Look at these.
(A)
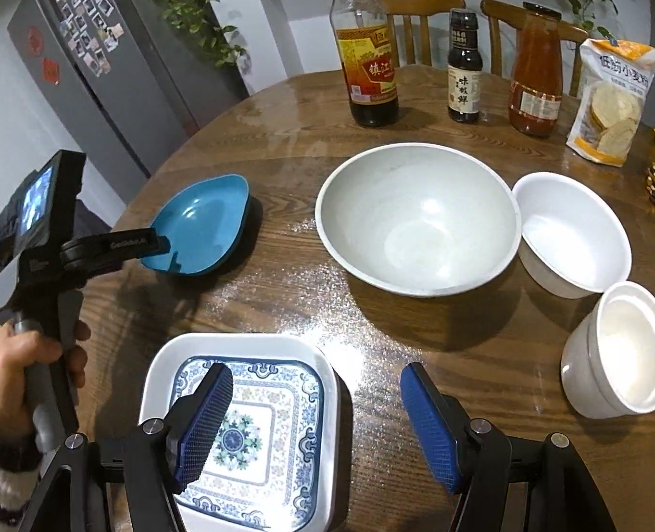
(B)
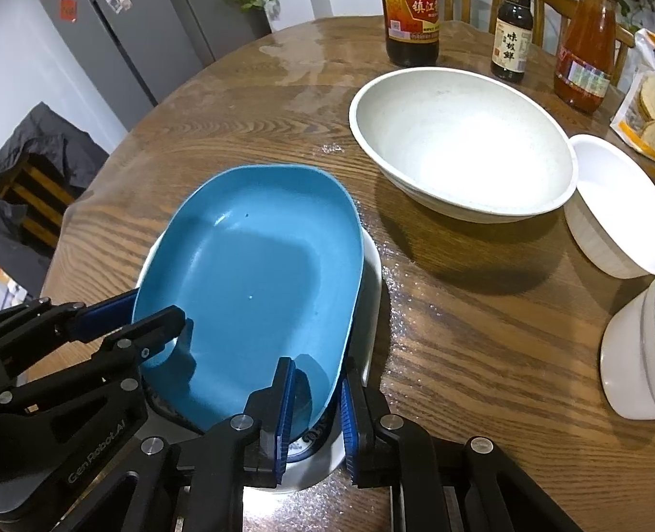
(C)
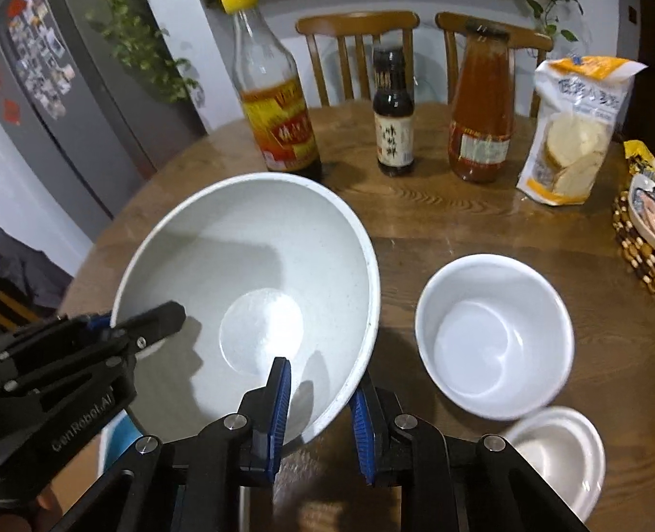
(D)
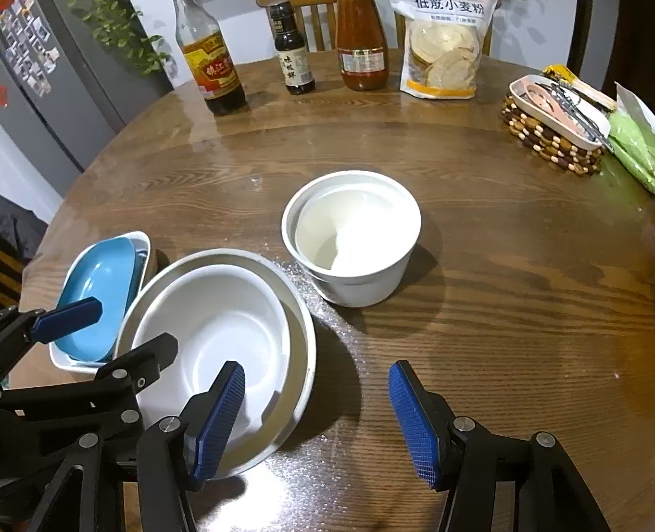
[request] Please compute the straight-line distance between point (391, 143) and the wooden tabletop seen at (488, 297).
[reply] 19.7 centimetres
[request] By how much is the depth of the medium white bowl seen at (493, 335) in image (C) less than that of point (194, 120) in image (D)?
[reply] 22.3 centimetres
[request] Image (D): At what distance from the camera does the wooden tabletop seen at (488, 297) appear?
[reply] 20.1 centimetres
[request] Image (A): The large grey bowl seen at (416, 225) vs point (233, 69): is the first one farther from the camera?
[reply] no
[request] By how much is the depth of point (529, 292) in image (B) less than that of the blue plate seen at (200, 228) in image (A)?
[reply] 15.1 centimetres
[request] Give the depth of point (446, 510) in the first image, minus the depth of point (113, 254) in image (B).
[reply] -9.5 centimetres
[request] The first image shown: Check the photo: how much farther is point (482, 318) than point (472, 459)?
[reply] 12.9 centimetres
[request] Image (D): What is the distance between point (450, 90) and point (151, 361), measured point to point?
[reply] 43.9 centimetres
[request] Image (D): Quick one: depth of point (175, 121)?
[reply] 44.1 centimetres
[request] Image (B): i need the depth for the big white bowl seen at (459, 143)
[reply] 19.0 centimetres
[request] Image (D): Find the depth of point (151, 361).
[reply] 11.7 centimetres
